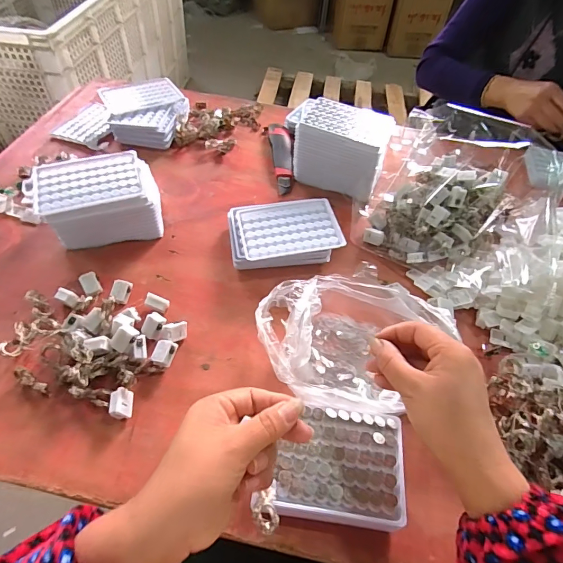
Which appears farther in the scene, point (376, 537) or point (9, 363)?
point (9, 363)

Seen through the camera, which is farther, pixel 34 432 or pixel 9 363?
pixel 9 363

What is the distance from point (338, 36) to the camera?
87.30 inches

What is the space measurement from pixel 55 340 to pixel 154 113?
43.8 centimetres

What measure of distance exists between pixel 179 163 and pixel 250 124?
6.54 inches

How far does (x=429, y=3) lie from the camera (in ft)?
6.427

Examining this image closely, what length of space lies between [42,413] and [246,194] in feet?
1.293

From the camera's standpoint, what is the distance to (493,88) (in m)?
0.775

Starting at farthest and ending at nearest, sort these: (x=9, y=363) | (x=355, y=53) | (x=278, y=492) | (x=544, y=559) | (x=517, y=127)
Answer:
(x=355, y=53) → (x=517, y=127) → (x=9, y=363) → (x=278, y=492) → (x=544, y=559)

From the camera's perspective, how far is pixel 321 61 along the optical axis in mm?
2093

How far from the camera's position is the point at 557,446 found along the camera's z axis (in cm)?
38.9

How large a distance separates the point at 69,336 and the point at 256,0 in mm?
2561

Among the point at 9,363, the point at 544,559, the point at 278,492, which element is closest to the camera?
the point at 544,559

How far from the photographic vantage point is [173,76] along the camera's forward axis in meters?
1.634

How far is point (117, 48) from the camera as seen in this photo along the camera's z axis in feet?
3.927

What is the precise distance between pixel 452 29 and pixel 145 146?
2.366ft

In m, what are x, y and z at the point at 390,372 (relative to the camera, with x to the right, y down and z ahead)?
(0.090, 0.075, 0.324)

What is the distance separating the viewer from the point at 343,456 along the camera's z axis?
35.9 cm

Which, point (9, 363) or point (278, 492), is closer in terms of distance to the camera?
point (278, 492)

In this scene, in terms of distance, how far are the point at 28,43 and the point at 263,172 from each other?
0.723 metres

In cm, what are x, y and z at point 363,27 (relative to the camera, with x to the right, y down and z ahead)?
(44.7, -137.8, 213.1)

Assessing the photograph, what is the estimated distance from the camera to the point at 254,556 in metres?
0.427

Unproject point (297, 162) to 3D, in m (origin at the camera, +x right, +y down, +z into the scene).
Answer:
(0.026, -0.188, 0.622)
